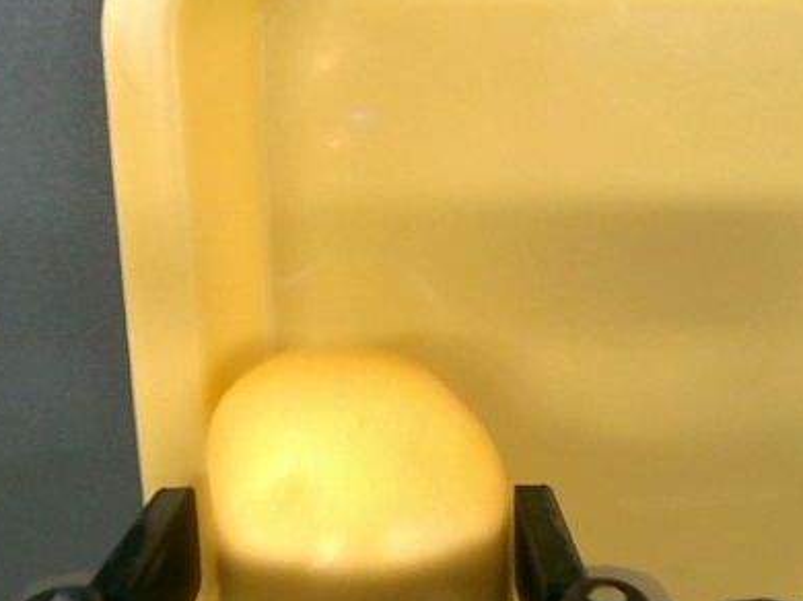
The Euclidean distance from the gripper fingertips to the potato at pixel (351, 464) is 0.038 metres.
